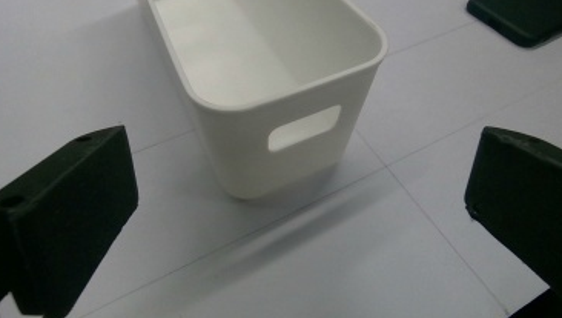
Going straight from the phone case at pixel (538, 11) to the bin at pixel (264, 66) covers 10.4in.
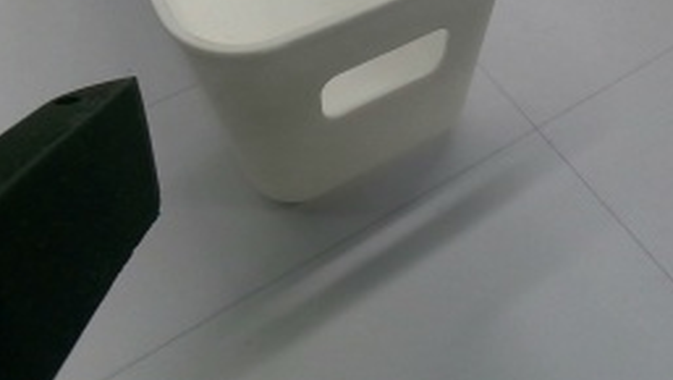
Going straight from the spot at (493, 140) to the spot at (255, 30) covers 4.5in.
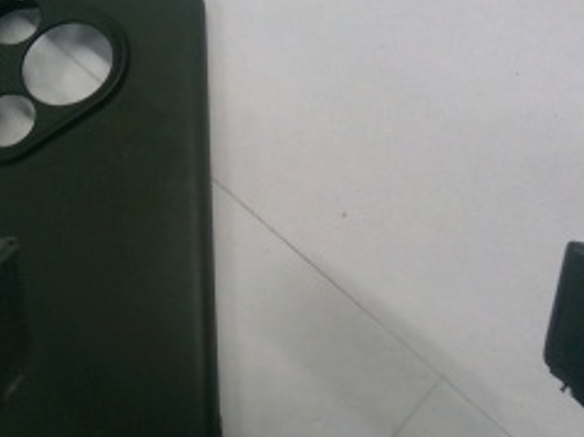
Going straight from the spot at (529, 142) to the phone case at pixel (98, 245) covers 5.1in.
